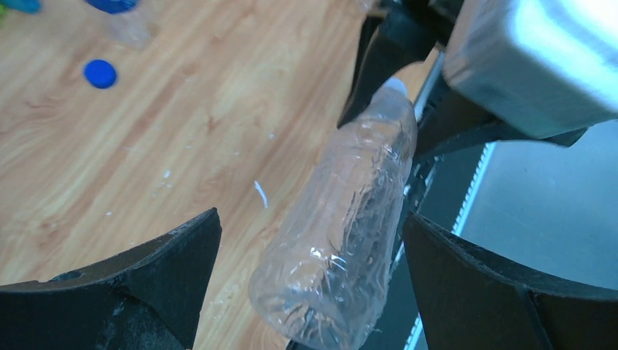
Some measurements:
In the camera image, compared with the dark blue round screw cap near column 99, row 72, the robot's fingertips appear lower.
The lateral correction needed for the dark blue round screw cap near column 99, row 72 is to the left.
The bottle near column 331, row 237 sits 0.6 inches from the gripper's fingertips.
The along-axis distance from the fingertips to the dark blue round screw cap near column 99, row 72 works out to 8.8 inches.
